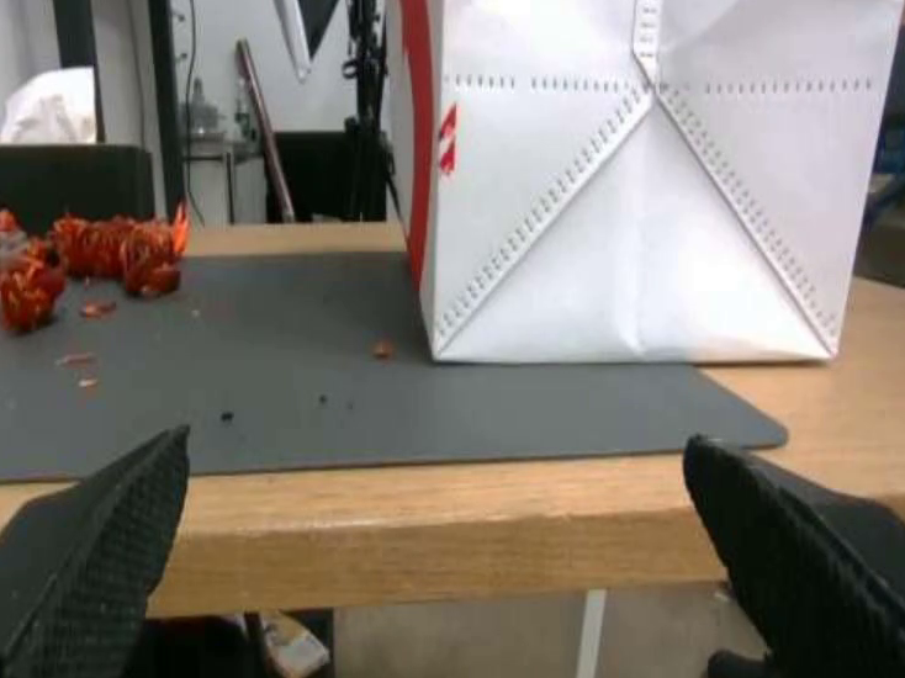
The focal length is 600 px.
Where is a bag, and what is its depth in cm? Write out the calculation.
Pixel: (652, 162)
Edges: (432, 169), (871, 169)
Size in pixels = 871 - 432 = 439 px
Real size: about 20.0 cm
Depth = focal length * real size / size in pixels = 600 * 20.0 / 439 = 27.3 cm
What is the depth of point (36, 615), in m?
0.072
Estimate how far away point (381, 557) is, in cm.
17.3
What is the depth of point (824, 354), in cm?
27.9
